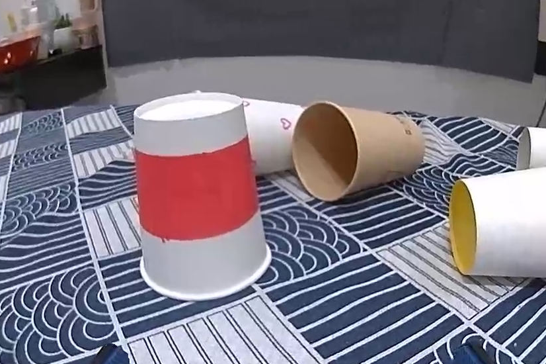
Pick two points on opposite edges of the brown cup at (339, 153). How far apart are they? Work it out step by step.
Physical size: about 9.7 cm
Edges: (292, 145), (415, 168)
Size in the image = sqrt((415 - 292)^2 + (168 - 145)^2) = 125 px
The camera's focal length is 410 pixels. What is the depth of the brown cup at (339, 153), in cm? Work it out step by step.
Depth = focal length * physical size / size in the image = 410 * 9.7 / 125 = 31.8 cm
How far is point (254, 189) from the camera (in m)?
0.21
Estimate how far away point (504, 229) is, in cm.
18.5
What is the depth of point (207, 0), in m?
0.89
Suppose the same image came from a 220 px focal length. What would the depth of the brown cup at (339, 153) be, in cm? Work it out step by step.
Depth = focal length * physical size / size in the image = 220 * 9.7 / 125 = 17.1 cm
